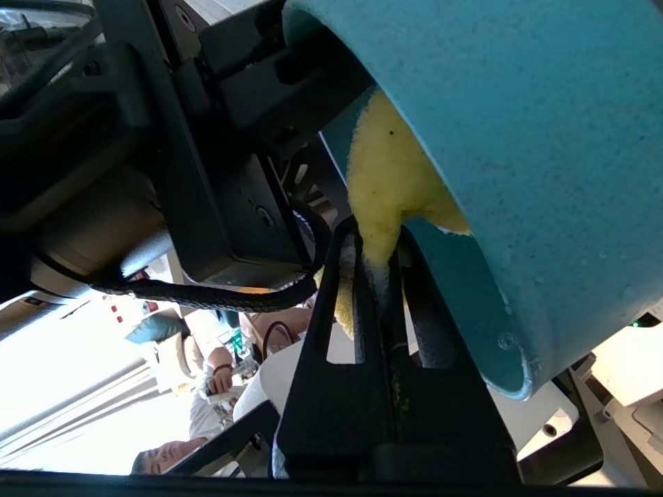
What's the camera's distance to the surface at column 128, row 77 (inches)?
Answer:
5.1 in
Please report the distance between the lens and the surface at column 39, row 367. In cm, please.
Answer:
376.4 cm
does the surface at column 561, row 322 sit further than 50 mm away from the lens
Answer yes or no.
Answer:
yes
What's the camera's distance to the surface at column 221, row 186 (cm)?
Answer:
13.4 cm
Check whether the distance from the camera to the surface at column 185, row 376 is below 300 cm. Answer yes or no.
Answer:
no
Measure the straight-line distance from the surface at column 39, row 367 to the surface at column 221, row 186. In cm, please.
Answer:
450.7 cm
